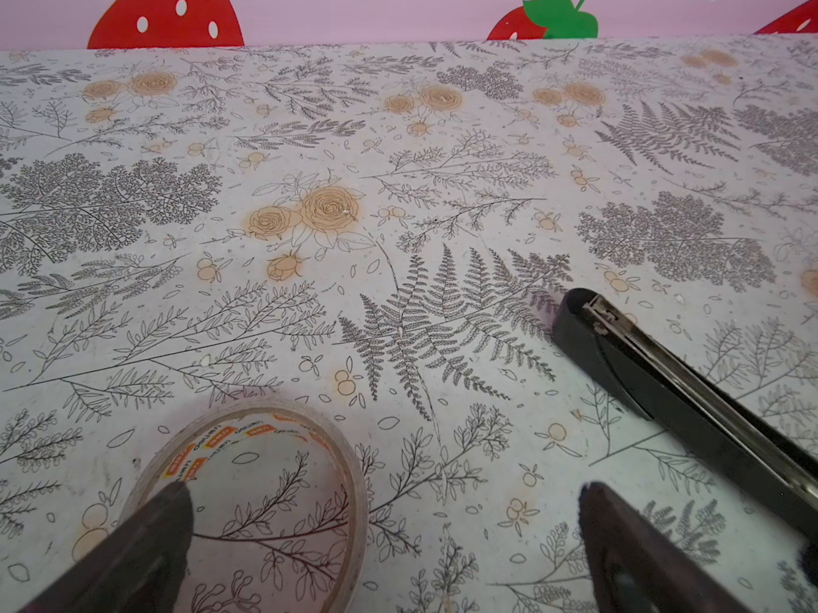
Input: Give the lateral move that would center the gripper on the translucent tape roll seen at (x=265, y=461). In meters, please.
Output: Left: 0.055 meters.
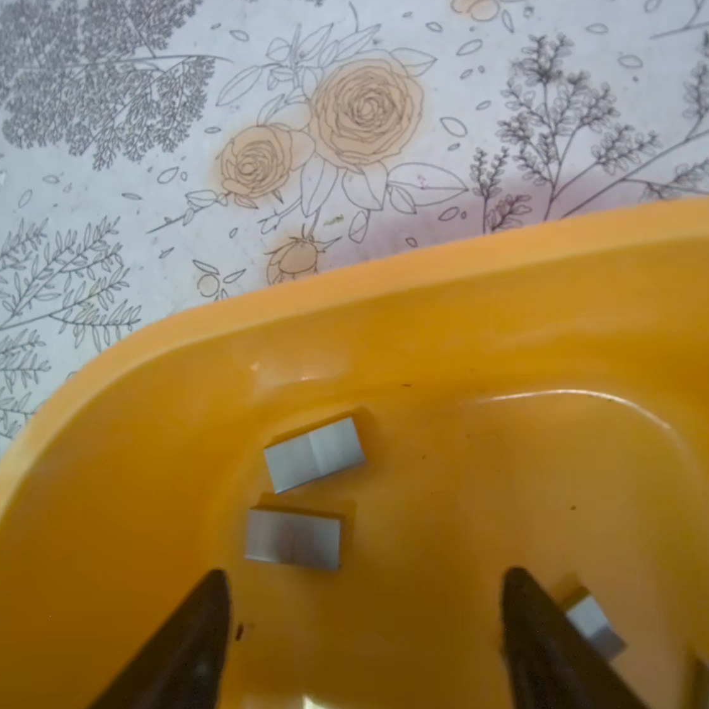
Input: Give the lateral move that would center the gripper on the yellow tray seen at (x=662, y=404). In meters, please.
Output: Right: 0.076 meters.
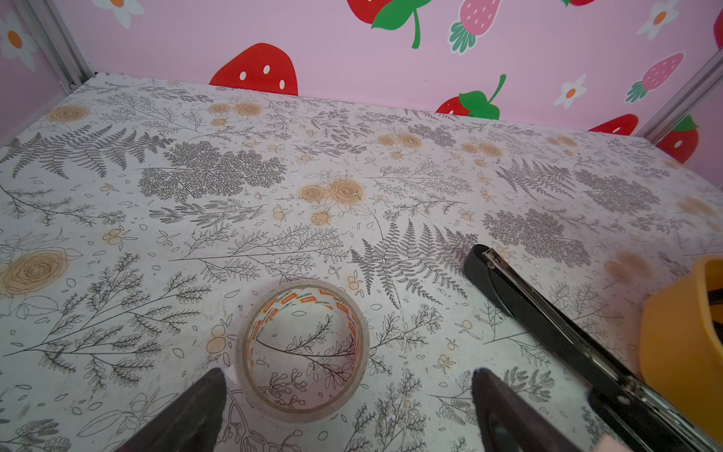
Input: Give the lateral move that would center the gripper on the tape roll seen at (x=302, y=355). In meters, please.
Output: Left: 0.035 meters.
